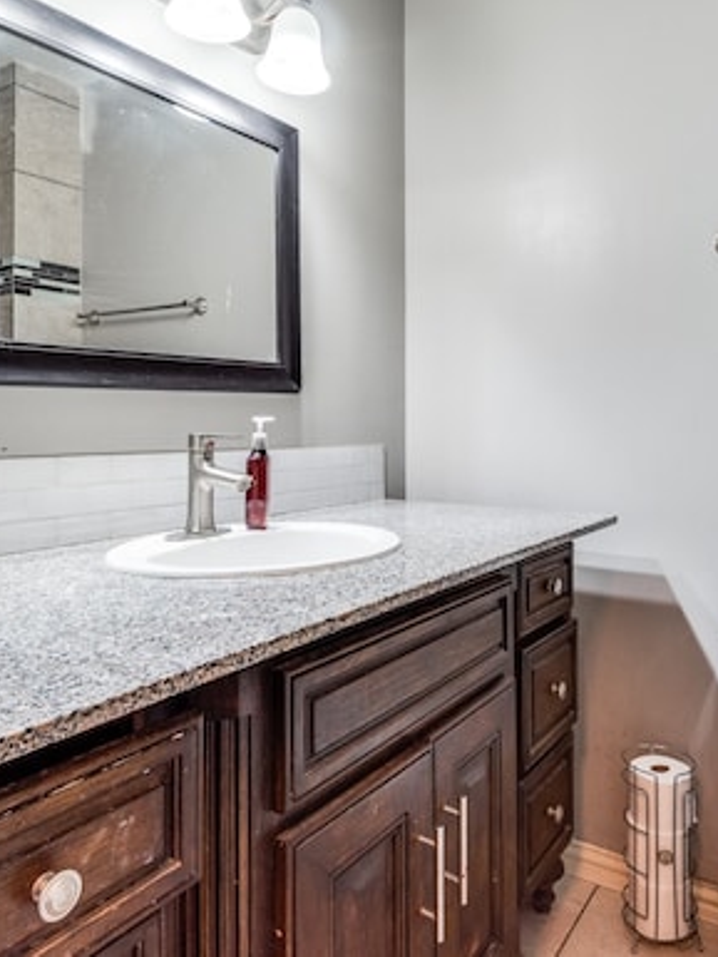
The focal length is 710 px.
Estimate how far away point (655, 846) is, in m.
1.503
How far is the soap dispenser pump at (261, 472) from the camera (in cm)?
136.5
